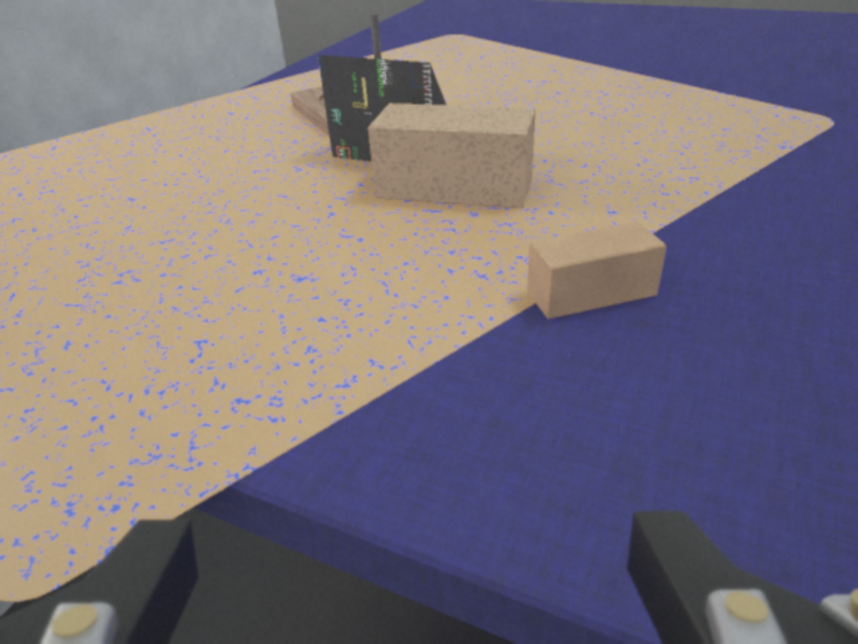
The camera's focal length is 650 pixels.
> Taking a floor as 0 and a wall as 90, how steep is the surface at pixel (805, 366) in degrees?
0°
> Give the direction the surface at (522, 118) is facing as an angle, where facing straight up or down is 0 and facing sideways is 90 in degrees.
1°
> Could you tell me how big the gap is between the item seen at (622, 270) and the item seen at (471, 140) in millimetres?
83 mm
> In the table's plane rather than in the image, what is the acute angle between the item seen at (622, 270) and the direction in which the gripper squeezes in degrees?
15°
